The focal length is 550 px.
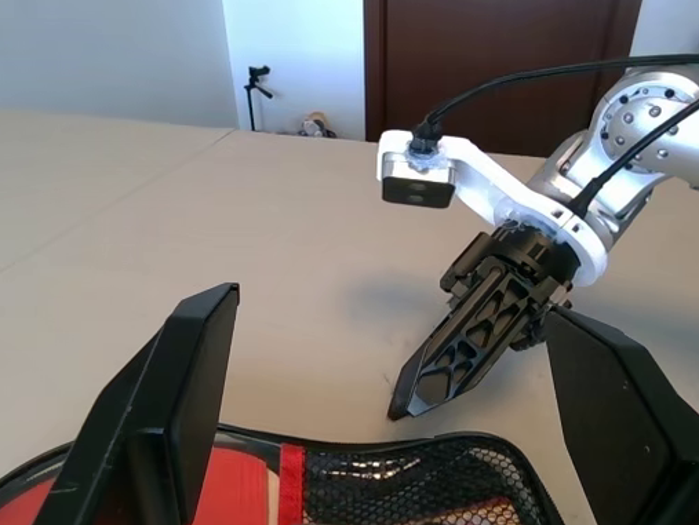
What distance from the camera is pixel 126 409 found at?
79 mm

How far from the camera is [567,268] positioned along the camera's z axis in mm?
291

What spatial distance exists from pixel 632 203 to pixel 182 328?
28.4cm

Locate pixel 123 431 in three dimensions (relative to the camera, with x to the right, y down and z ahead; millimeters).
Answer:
(-32, 24, 75)

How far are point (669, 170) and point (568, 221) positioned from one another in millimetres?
58

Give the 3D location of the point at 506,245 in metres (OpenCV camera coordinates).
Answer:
(0.083, -0.009, 0.289)

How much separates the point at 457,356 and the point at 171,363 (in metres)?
0.190

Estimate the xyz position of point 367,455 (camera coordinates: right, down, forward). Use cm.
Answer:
(0.9, 10.0, 27.8)

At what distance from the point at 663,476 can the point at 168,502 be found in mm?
75

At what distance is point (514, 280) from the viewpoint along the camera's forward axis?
0.893ft

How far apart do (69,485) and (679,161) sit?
30.8cm

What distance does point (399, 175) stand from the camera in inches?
12.75

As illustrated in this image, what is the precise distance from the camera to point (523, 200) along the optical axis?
30.3cm

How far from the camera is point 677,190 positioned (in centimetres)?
55.7

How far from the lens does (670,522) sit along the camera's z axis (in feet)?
0.263

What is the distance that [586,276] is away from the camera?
298mm

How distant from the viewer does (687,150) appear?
277 millimetres
